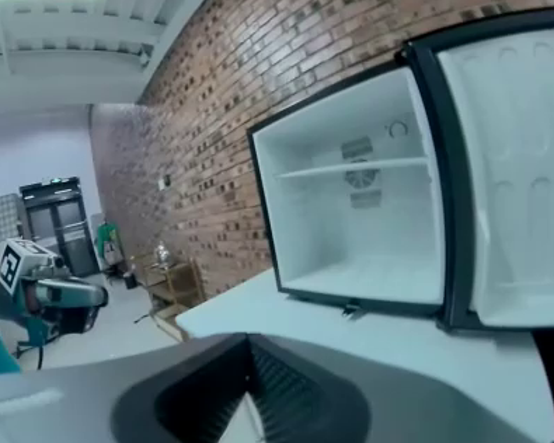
For this image, determine the depth of point x=63, y=232.
=> 3833 mm.
Please report the distance between the lens and point x=413, y=182.
=> 478 mm.
Depth reading at point x=204, y=121?
=> 1191 mm.
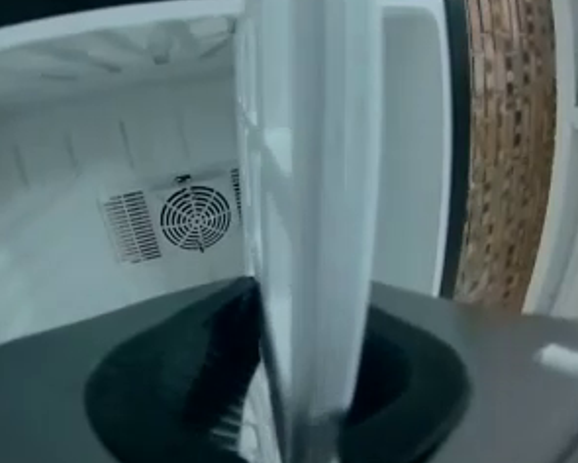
For this image, determine the depth of point x=488, y=212.
=> 832 mm.
Please report the distance between the lens and point x=416, y=275.
=> 197 mm.
Depth reading at point x=520, y=0?
=> 595 mm.
